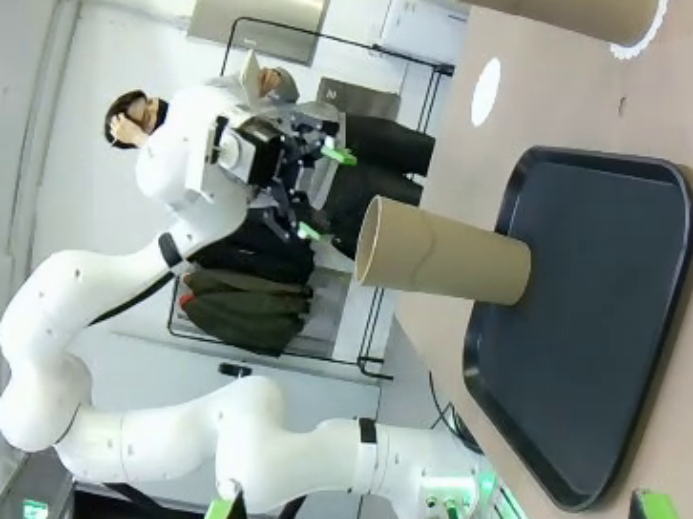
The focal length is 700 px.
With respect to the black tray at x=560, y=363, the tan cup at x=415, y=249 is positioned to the left in the frame.
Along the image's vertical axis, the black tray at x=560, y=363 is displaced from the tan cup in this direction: down.
